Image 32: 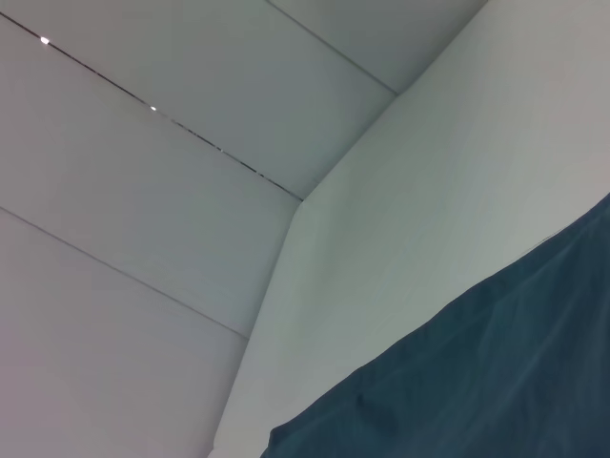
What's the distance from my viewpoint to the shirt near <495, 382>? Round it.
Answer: It's roughly 41 cm from the lens.
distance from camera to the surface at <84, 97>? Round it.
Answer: It's 117 cm away.
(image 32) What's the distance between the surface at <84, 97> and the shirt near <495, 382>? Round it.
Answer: Close to 103 cm.
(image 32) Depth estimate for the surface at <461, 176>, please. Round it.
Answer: About 64 cm.
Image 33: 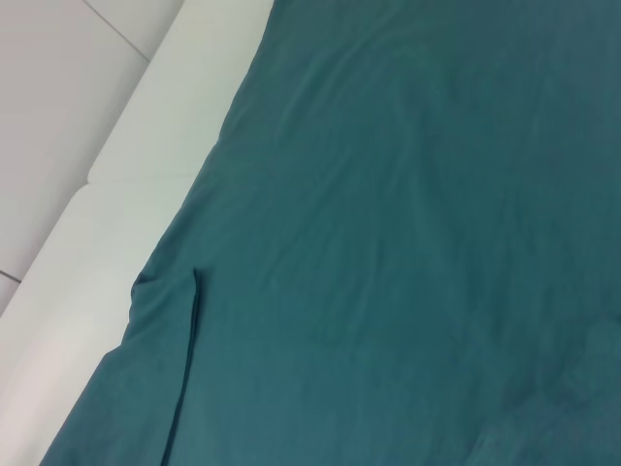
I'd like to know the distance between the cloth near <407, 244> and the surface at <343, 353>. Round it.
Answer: I get 9 cm.
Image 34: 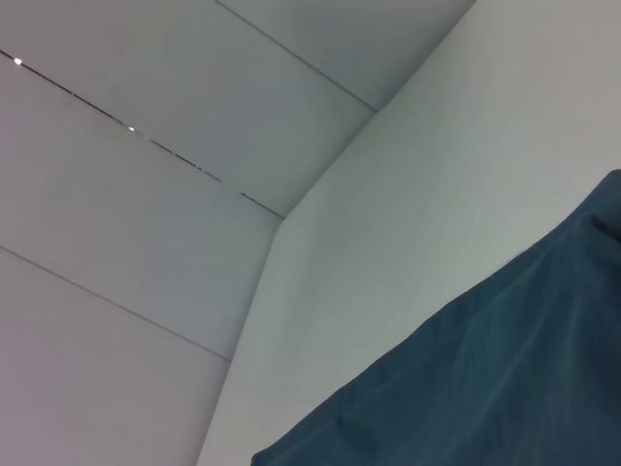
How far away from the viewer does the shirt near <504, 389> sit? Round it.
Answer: Maybe 39 cm.
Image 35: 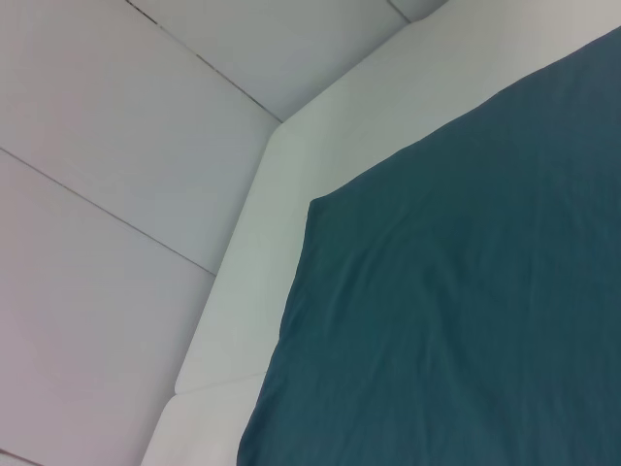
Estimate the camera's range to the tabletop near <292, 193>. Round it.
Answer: Its depth is about 95 cm.
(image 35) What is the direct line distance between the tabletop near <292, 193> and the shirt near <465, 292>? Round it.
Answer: I'd say 49 cm.
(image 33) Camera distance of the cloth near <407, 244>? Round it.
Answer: 40 cm or so.
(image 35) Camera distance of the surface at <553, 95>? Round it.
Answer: 57 cm from the camera.
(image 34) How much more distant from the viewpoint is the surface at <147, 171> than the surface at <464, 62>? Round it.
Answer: Estimated 41 cm.
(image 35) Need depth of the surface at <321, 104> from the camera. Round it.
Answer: 108 cm or so.
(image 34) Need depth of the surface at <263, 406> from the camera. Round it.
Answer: Roughly 80 cm from the viewpoint.
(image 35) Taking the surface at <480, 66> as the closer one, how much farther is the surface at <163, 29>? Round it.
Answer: The surface at <163, 29> is farther by 39 cm.
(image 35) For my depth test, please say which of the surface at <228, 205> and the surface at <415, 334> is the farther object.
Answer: Looks like the surface at <228, 205>.
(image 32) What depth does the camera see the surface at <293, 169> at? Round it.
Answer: Its depth is about 127 cm.
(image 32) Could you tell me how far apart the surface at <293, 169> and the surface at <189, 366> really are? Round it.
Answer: My estimate is 49 cm.
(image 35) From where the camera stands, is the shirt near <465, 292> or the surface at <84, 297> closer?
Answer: The shirt near <465, 292> is closest.
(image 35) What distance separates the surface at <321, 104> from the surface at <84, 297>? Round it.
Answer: It's about 52 cm.
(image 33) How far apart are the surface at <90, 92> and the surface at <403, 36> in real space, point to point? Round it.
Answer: I'd say 50 cm.
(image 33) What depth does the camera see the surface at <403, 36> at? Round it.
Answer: The depth is 53 cm.
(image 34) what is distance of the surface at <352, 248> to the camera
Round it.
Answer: 81 cm, roughly.
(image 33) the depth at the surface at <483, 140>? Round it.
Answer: The depth is 41 cm.
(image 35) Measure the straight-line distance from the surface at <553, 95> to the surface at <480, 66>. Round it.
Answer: Approximately 15 cm.
